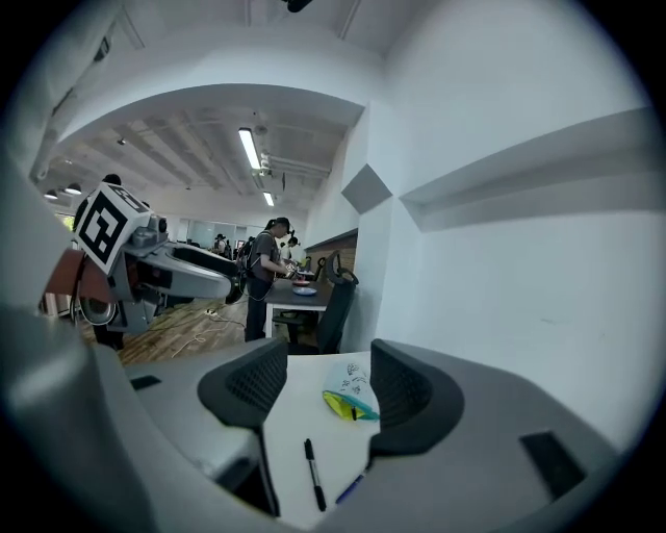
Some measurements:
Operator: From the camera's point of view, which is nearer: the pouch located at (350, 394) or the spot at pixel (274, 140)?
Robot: The pouch located at (350, 394) is in front.
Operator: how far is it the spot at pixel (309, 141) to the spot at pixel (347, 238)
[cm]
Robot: My estimate is 175 cm.
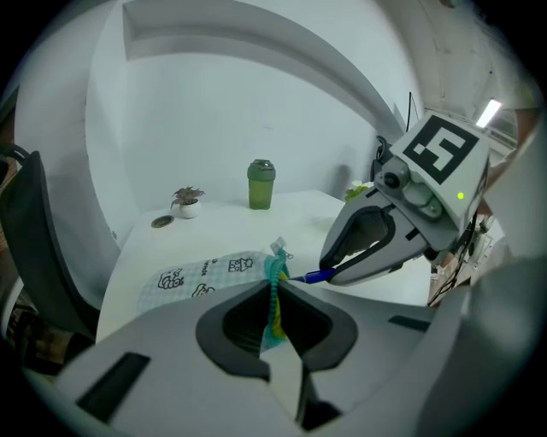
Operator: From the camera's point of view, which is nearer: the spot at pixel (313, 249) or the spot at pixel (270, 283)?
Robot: The spot at pixel (270, 283) is in front.
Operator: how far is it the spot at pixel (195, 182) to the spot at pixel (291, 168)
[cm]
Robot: My estimate is 47 cm.
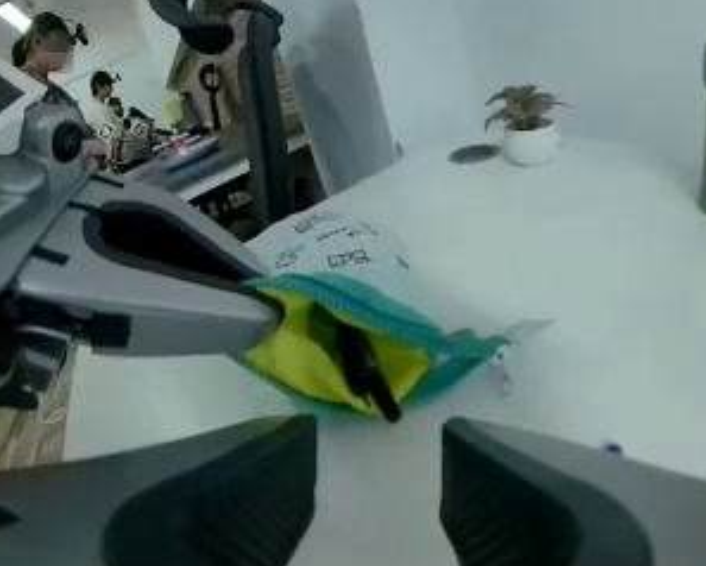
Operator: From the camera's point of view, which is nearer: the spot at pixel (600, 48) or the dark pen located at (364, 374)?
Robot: The dark pen located at (364, 374) is in front.
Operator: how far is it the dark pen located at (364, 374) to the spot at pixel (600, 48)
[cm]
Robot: My estimate is 50 cm.
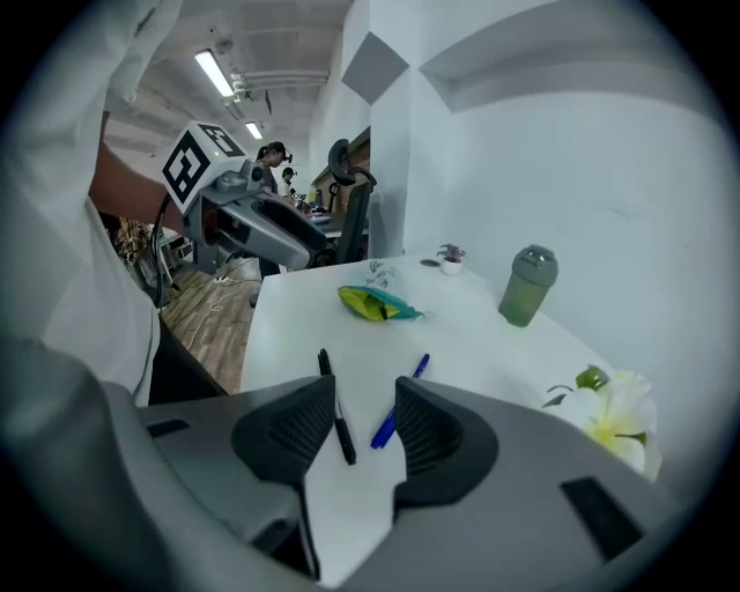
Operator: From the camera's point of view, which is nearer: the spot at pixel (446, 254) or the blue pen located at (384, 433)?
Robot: The blue pen located at (384, 433) is in front.
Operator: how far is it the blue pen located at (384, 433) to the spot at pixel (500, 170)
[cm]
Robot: My estimate is 70 cm.
